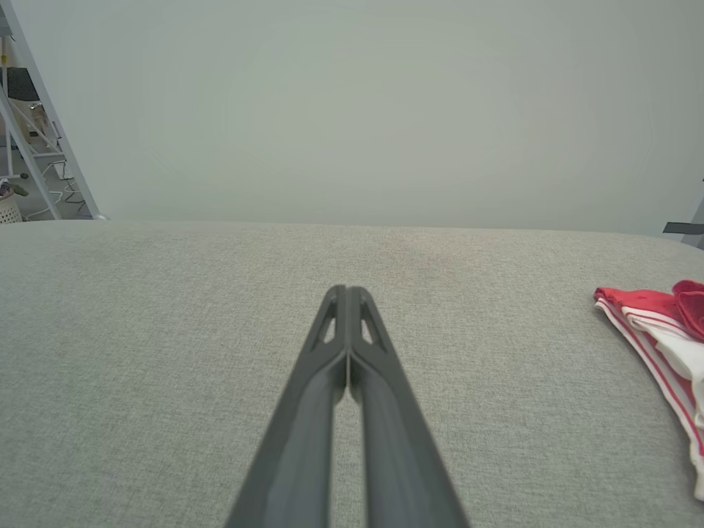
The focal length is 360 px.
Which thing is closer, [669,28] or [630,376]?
[630,376]

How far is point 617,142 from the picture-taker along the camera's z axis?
549 mm

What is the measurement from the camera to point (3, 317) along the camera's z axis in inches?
12.49

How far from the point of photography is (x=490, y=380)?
251 millimetres

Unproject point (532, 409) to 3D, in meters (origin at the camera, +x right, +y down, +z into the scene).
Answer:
(0.114, 0.092, 0.233)

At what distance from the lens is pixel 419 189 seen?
0.643 metres

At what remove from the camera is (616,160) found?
56.4 centimetres

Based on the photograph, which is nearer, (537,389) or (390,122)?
(537,389)

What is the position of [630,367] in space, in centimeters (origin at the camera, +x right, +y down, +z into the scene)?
(19.7, 7.4, 26.1)

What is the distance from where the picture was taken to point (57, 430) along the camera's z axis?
0.223 meters

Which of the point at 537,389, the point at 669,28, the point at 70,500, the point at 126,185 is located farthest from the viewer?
the point at 126,185

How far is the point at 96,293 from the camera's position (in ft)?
1.120

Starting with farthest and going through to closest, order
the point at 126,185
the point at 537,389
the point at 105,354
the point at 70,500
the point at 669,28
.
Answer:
the point at 126,185 > the point at 669,28 > the point at 105,354 > the point at 537,389 > the point at 70,500

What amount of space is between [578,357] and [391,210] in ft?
1.470

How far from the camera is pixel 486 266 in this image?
0.376 m

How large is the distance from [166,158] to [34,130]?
2563 mm

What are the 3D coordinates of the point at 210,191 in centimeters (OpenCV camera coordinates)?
(-29.1, -15.0, 72.4)

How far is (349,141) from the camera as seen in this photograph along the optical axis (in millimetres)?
616

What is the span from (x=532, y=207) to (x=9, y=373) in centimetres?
70.6

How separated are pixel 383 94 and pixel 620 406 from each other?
502 millimetres

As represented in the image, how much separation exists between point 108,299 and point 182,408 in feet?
0.547

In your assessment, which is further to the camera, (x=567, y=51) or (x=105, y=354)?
(x=567, y=51)

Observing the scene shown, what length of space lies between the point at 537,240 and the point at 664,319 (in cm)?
17.2
